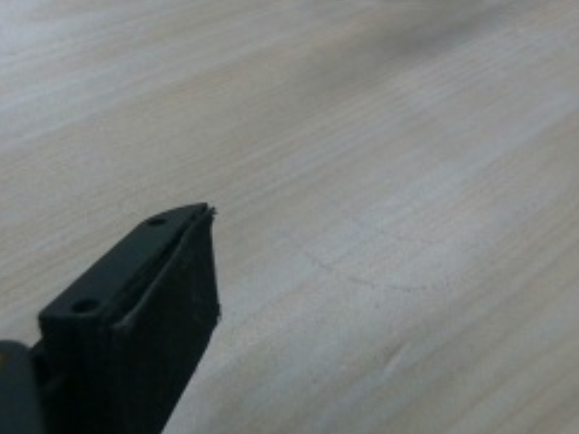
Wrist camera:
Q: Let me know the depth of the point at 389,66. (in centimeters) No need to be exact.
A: 18 centimeters
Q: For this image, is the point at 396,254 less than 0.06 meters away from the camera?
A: no
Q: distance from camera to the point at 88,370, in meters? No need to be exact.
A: 0.07 meters
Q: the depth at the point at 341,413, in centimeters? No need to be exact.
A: 12 centimeters
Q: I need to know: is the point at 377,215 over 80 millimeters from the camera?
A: yes
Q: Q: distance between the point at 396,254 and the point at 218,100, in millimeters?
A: 77 millimeters
